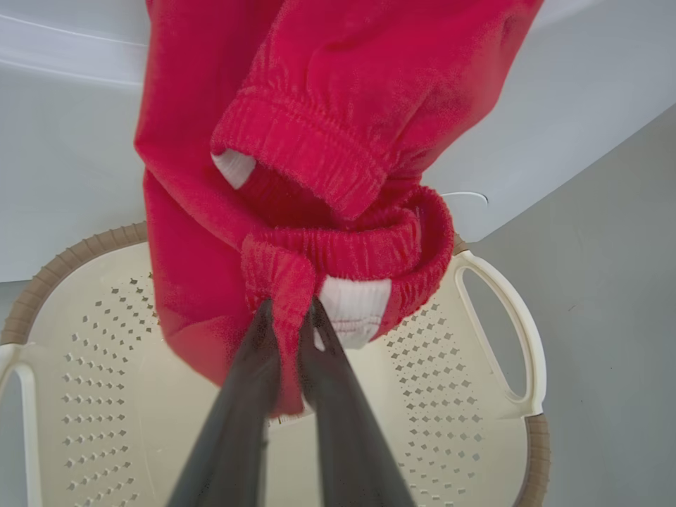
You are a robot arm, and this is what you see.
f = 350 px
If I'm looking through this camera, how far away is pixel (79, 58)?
114 mm
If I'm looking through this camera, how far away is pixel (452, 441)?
251 mm
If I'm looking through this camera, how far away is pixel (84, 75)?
118 mm
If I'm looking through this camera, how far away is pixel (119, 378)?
244 mm
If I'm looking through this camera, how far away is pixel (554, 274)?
438 mm
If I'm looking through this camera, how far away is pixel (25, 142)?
127 mm
